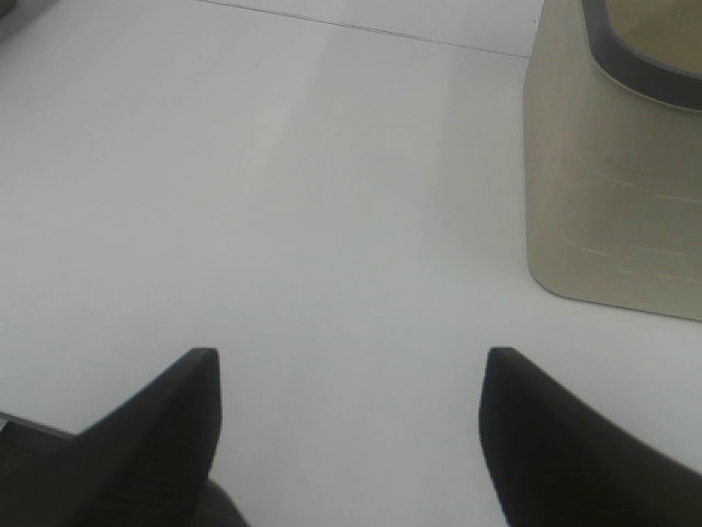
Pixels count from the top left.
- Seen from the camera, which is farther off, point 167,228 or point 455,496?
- Point 167,228
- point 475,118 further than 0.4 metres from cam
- Yes
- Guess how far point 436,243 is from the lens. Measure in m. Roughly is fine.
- Approximately 0.47 metres
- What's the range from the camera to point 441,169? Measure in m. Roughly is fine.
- Approximately 0.53 metres
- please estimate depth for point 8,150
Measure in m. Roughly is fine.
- Approximately 0.52 metres
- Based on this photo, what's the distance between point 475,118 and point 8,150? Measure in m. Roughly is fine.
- Approximately 0.46 metres
